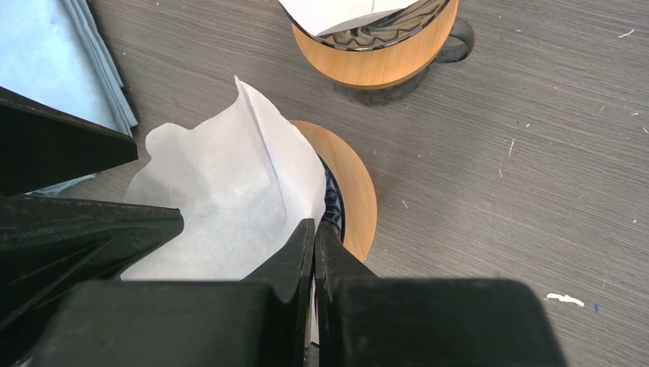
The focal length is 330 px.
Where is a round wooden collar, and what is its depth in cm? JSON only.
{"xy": [334, 151], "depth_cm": 20.9}
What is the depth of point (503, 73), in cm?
31.7
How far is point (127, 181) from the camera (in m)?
0.406
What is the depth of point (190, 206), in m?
0.168
